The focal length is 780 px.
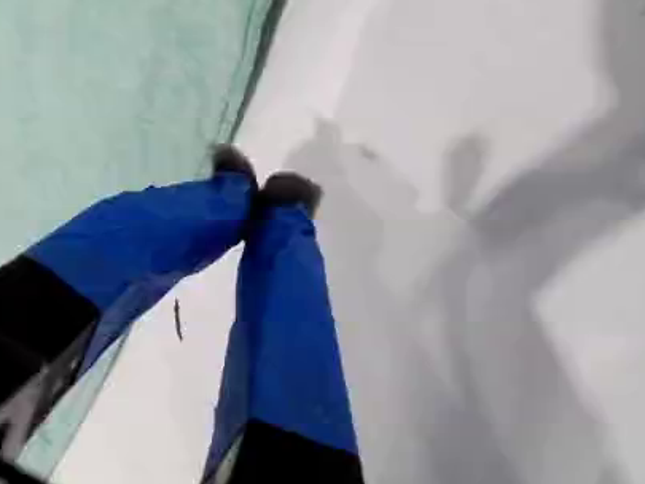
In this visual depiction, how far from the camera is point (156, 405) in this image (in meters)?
0.239

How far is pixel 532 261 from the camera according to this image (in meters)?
0.156

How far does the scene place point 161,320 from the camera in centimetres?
23.5

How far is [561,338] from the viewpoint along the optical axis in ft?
0.507

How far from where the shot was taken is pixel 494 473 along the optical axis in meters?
0.167

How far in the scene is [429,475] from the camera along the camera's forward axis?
6.94 inches

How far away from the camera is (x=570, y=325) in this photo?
15.3 cm

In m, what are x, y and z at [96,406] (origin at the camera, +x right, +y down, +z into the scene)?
(-0.077, 0.056, 0.259)

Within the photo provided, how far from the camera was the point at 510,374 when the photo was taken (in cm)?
16.2

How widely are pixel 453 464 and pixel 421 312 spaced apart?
0.034 m

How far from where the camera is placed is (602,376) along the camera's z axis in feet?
0.494

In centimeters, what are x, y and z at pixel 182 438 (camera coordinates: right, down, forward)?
(-4.3, 6.0, 23.4)

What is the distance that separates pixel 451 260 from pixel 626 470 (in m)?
0.051

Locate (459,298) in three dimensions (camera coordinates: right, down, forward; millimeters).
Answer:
(28, 12, 166)

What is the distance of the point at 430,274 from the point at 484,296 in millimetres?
13
